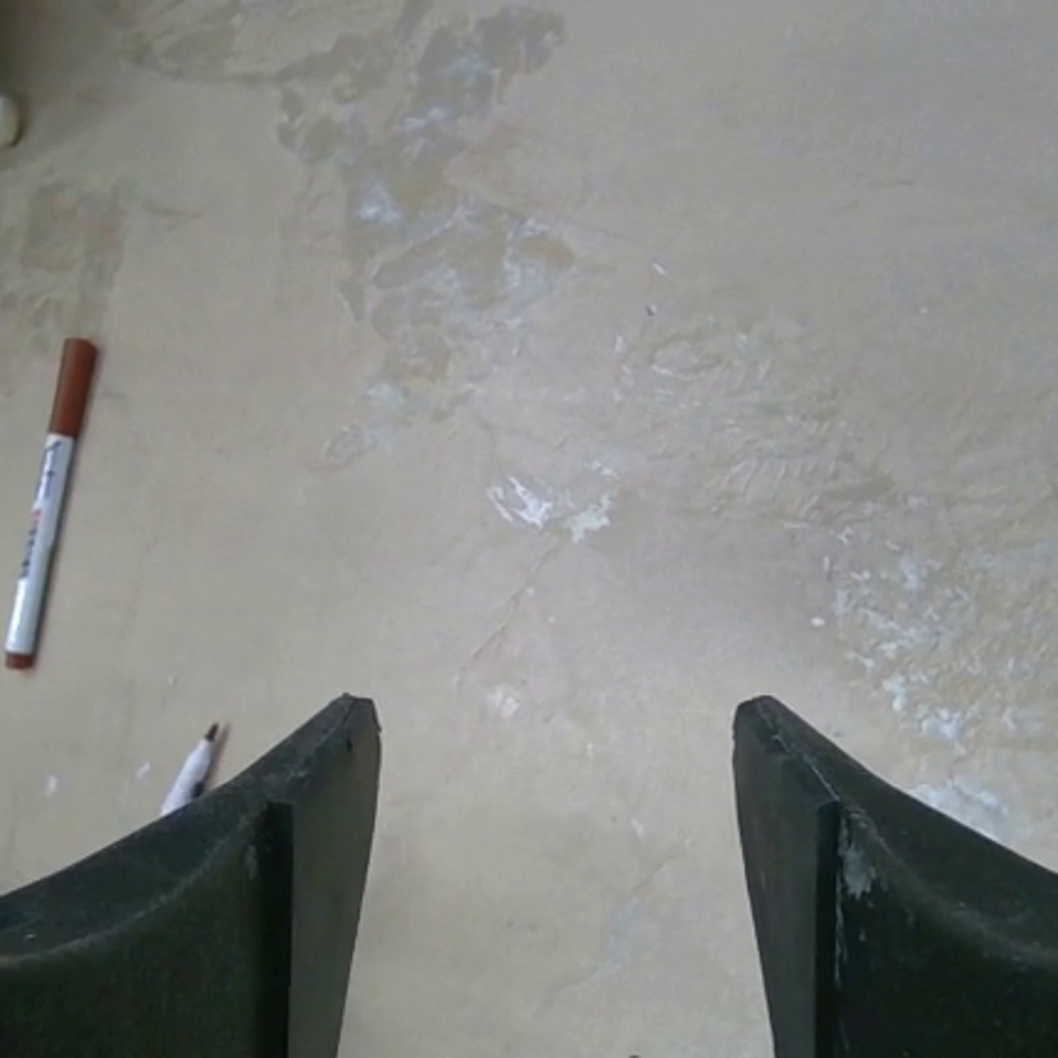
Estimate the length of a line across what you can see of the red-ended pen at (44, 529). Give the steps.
Actual size ≈ 14.2 cm
Endpoints: (16, 669), (83, 338)
Apparent size = sqrt((83 - 16)^2 + (669 - 338)^2) = 338 px
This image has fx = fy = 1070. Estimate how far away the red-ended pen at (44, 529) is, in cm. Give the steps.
Distance = focal length * actual size / apparent size = 1070 * 14.2 / 338 = 45.0 cm
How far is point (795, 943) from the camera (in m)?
0.108
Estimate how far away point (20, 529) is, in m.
0.463
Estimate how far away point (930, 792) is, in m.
0.273
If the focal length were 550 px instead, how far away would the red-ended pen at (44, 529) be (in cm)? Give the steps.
Distance = focal length * actual size / apparent size = 550 * 14.2 / 338 = 23.1 cm
